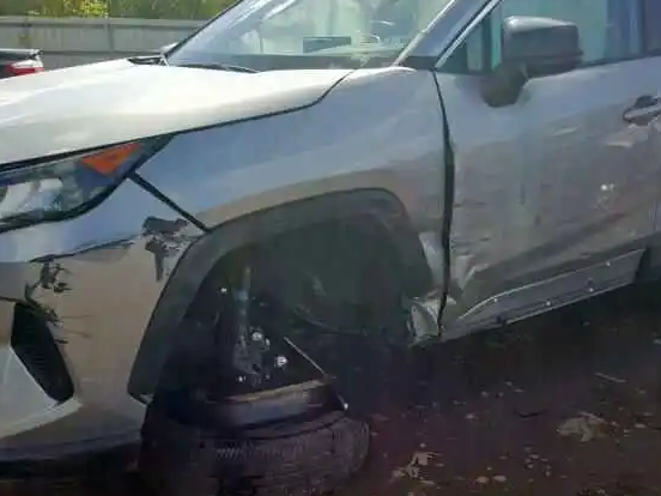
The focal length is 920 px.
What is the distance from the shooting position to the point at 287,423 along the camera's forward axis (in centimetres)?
250

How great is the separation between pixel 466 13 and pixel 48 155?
1.36 metres

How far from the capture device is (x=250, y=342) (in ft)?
8.15

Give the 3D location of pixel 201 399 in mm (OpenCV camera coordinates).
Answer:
(-345, 407, 2459)

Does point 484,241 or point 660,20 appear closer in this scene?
point 484,241

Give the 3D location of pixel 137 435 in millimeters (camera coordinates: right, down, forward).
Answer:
(-488, 473, 2309)

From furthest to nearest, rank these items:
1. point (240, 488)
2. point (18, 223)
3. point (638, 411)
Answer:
point (638, 411)
point (240, 488)
point (18, 223)

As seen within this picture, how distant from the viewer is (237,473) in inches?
96.8

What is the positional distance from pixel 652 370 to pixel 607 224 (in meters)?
0.82

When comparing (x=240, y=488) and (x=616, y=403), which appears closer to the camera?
(x=240, y=488)

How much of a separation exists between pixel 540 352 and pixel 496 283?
1.02 m

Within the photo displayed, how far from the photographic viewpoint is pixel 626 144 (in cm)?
310

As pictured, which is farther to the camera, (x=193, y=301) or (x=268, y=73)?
(x=268, y=73)

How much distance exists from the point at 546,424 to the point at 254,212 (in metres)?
1.44

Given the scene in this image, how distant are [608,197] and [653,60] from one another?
0.60 meters

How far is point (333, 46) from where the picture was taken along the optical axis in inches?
122

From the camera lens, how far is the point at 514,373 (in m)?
3.60

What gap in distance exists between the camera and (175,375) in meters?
2.48

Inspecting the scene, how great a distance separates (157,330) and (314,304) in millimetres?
600

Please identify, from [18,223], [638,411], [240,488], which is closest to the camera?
[18,223]

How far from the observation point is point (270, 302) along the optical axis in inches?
101

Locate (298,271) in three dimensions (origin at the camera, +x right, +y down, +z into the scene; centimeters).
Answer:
(-9, 7, 259)

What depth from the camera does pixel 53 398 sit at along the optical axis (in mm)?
2176
